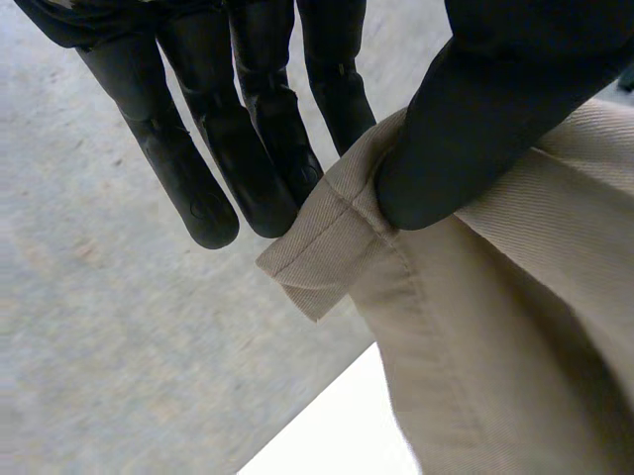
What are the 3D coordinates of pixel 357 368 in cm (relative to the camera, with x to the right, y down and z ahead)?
(6.4, 20.8, 63.2)

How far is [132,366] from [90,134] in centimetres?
35.7

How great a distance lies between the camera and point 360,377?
59.7 cm

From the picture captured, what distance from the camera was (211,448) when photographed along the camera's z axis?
1.942 feet

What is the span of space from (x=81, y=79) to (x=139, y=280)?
321 millimetres

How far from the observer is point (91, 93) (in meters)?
0.592

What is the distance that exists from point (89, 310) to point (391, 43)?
0.702 metres

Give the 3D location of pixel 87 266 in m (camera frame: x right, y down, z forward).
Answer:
(-0.339, 0.038, 0.569)

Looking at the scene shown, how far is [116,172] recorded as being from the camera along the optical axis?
0.591m

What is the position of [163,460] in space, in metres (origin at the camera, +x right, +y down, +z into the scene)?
(-0.229, 0.327, 0.573)

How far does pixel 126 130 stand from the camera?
23.66 inches

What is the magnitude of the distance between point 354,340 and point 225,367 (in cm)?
21.8

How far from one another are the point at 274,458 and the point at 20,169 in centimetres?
55.6

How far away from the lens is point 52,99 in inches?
22.68

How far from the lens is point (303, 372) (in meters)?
0.641

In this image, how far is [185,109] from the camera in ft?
2.059

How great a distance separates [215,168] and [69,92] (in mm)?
240

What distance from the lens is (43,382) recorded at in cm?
54.0
